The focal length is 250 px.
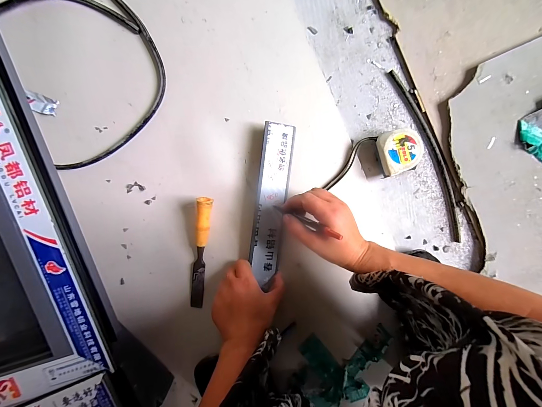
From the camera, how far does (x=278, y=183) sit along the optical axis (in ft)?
1.358

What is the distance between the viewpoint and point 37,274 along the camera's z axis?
0.303 m

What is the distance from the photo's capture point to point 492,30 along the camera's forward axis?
16.13 inches

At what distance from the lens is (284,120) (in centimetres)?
41.8

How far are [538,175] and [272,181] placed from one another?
0.454 m

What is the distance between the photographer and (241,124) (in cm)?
41.9

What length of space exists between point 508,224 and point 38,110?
804 millimetres

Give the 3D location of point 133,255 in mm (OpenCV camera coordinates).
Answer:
(-239, 89, 441)

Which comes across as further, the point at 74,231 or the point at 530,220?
the point at 530,220

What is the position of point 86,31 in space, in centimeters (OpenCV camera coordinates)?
(-29.0, -27.2, 40.1)

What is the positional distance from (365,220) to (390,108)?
0.630 ft

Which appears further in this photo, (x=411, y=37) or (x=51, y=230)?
(x=411, y=37)

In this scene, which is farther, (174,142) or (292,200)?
(174,142)

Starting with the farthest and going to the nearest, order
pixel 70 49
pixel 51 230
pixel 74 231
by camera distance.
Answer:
pixel 70 49 → pixel 74 231 → pixel 51 230

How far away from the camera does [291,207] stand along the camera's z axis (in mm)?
357

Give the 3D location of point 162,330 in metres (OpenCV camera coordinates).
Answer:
(-0.196, 0.230, 0.461)

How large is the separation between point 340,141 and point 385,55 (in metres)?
0.156

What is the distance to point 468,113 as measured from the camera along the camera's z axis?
0.412 metres

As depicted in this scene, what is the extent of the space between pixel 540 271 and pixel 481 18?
1.433 feet

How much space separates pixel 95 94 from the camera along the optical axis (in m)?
0.413

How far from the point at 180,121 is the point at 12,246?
0.269 m

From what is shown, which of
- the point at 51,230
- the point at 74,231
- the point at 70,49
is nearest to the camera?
the point at 51,230

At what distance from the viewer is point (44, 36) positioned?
0.397 metres
